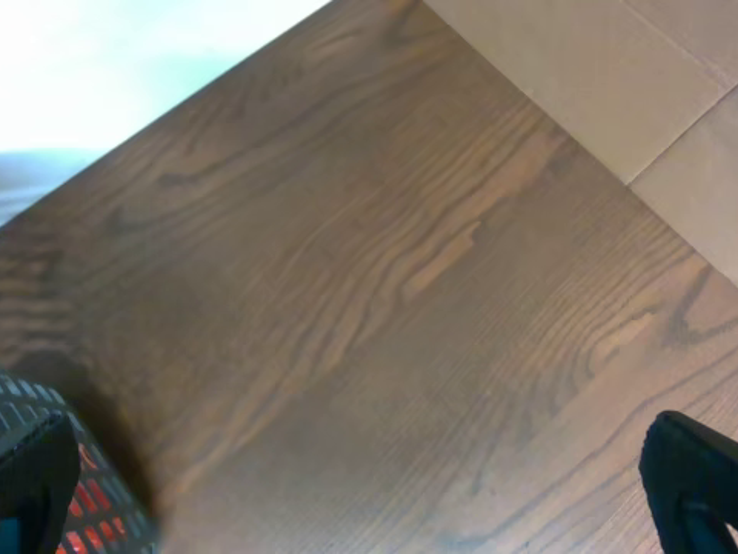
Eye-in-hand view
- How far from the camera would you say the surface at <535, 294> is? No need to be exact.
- 52 cm
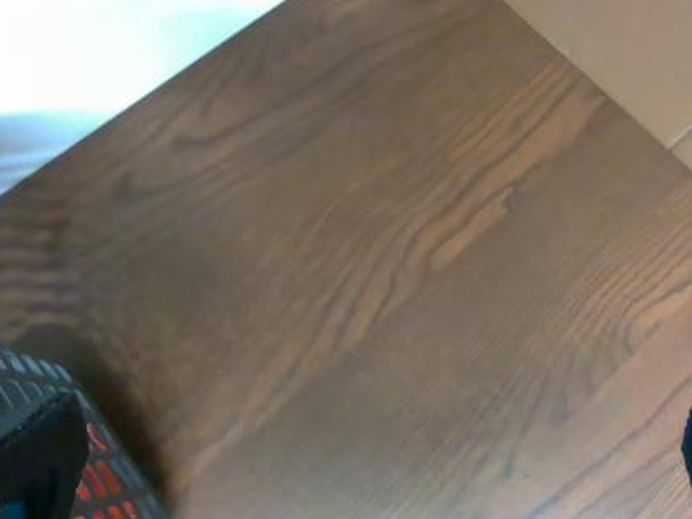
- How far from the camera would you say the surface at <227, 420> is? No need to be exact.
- 50 cm
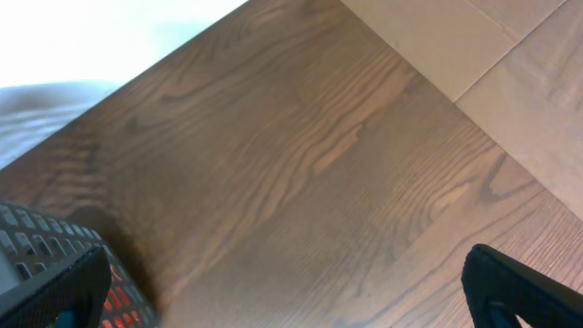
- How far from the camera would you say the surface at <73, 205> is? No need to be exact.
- 51 cm
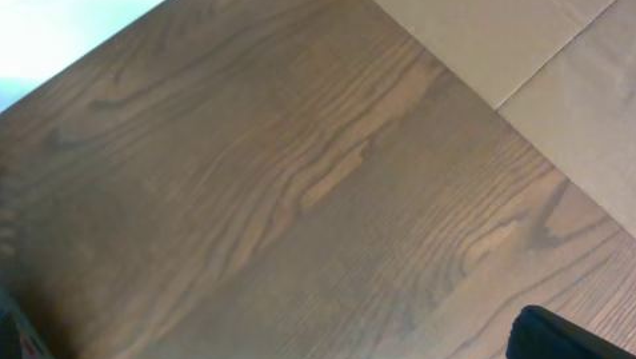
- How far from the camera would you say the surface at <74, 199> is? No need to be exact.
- 50 cm
